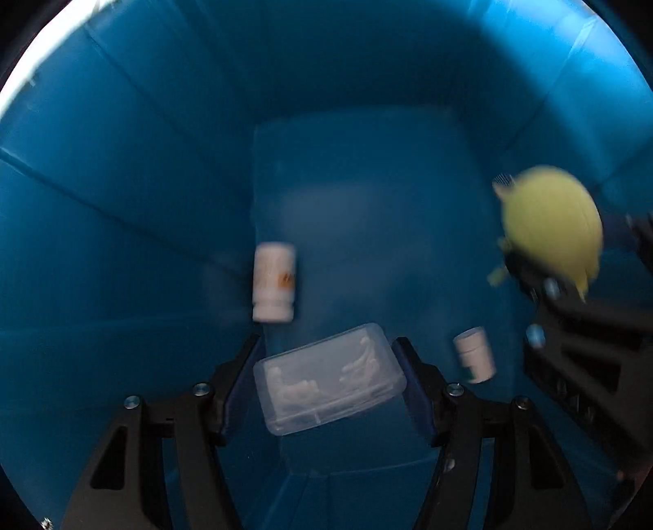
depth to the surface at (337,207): 0.297 meters
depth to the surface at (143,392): 0.113 meters
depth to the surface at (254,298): 0.265 meters
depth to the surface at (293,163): 0.310 meters
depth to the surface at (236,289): 0.250 meters
